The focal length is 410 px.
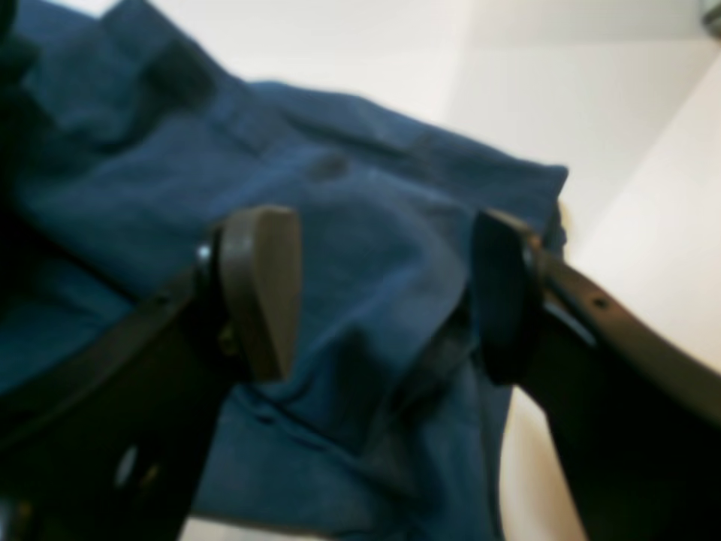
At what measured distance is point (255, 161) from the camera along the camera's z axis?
170 millimetres

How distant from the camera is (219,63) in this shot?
17.0 centimetres

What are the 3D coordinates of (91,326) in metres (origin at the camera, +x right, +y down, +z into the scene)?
(-0.097, 0.020, 0.154)

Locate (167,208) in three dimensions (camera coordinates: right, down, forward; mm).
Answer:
(-71, -23, 156)

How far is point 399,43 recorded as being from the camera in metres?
0.211

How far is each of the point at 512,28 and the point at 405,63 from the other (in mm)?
72

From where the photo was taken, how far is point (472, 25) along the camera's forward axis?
22.2 centimetres

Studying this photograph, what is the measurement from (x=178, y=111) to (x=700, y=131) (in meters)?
0.298

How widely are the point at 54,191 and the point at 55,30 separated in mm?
64

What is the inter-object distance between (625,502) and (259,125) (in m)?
0.168

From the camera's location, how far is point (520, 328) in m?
0.083

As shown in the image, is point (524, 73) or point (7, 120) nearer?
point (7, 120)

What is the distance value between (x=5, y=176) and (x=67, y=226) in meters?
0.026

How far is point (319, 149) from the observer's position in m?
0.174

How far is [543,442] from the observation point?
192mm

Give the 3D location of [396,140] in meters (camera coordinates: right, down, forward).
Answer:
(0.017, -0.058, 0.182)

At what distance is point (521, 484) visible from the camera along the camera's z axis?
189 mm

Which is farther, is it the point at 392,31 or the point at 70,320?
the point at 392,31

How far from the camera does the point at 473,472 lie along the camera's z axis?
0.162 m
